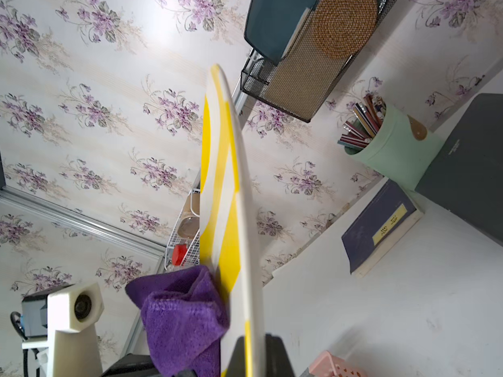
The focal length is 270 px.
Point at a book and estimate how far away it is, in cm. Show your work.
Pixel: (392, 213)
Opposite edges: (348, 256), (407, 194)
Size in pixels = sqrt((407 - 348)**2 + (256 - 194)**2) = 86 px
Physical size ~ 18.1 cm
Distance from the camera = focal length * physical size / size in pixels = 270 * 18.1 / 86 = 56.8 cm
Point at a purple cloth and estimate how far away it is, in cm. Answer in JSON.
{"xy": [177, 299], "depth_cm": 17.7}
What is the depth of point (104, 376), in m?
0.212
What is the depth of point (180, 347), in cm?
17.2
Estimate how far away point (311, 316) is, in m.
0.694
